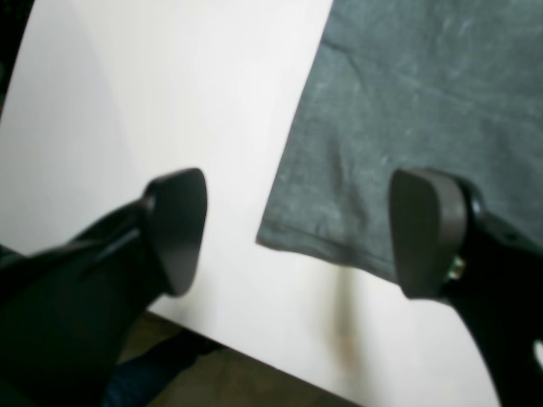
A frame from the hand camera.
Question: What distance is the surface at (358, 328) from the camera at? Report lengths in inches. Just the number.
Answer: 6.7

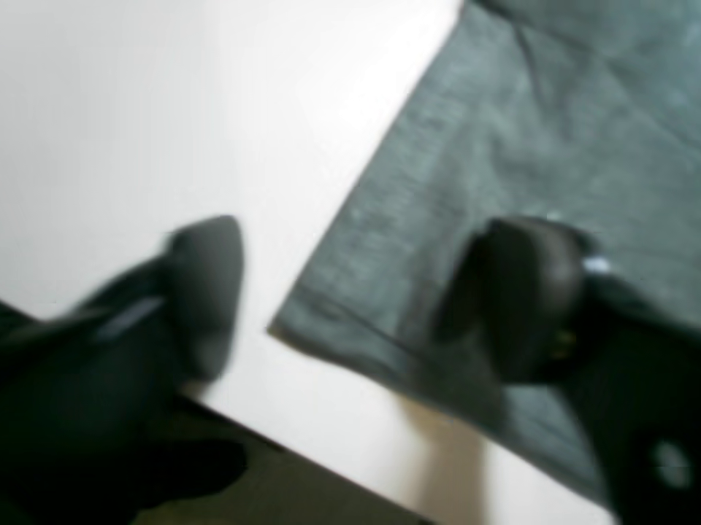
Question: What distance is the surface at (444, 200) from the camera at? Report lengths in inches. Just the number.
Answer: 4.6

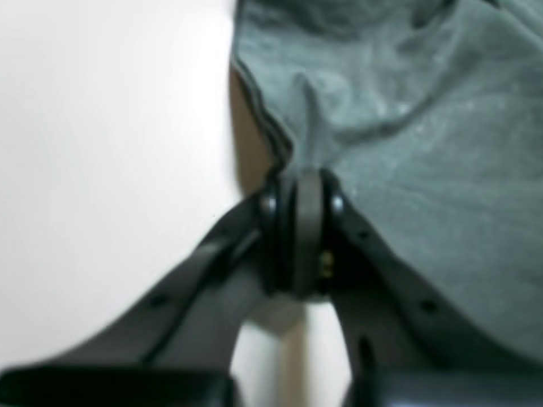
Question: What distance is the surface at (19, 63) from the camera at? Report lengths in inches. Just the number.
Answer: 4.8

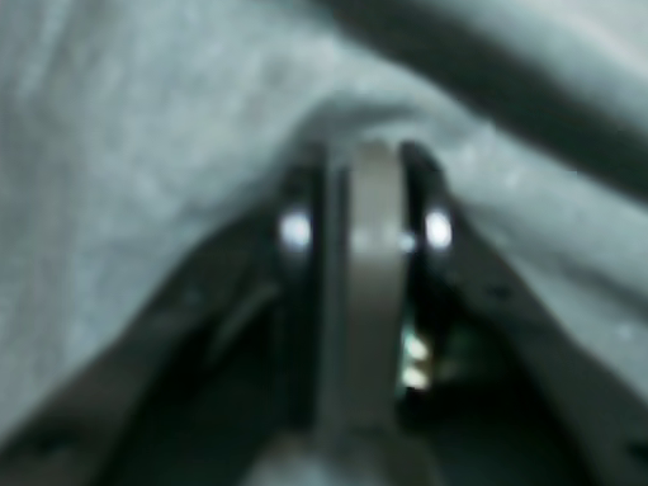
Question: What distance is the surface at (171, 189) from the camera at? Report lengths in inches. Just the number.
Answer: 5.2

